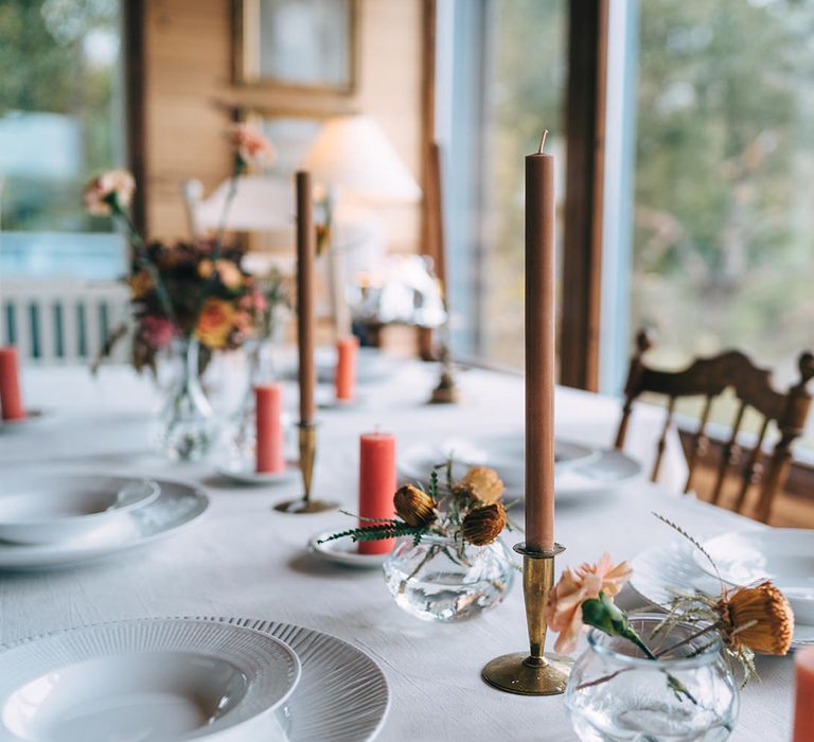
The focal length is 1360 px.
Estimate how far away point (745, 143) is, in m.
2.83
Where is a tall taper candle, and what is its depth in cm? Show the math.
Location: (538, 351)
Edges: (538, 548), (542, 141)
Apparent span = sqrt((542 - 538)^2 + (548 - 141)^2) = 407 px
Physical span ≈ 28.0 cm
Depth = focal length * physical span / apparent span = 1360 * 28.0 / 407 = 93.6 cm
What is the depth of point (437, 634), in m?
1.06
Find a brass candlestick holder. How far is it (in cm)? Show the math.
Location: (536, 660)
Edges: (527, 694), (541, 551)
Apparent span = sqrt((541 - 527)^2 + (694 - 551)^2) = 144 px
Physical span ≈ 10.4 cm
Depth = focal length * physical span / apparent span = 1360 * 10.4 / 144 = 98.2 cm
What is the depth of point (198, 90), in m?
3.95
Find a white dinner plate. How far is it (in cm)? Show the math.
Location: (513, 467)
Edges: (401, 455), (640, 472)
Apparent span = sqrt((640 - 401)^2 + (472 - 455)^2) = 240 px
Physical span ≈ 26.1 cm
Depth = focal length * physical span / apparent span = 1360 * 26.1 / 240 = 147.9 cm
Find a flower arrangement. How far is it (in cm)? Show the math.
Location: (190, 272)
Edges: (202, 364), (230, 128)
Apparent span = sqrt((230 - 202)^2 + (364 - 128)^2) = 238 px
Physical span ≈ 30.0 cm
Depth = focal length * physical span / apparent span = 1360 * 30.0 / 238 = 171.4 cm
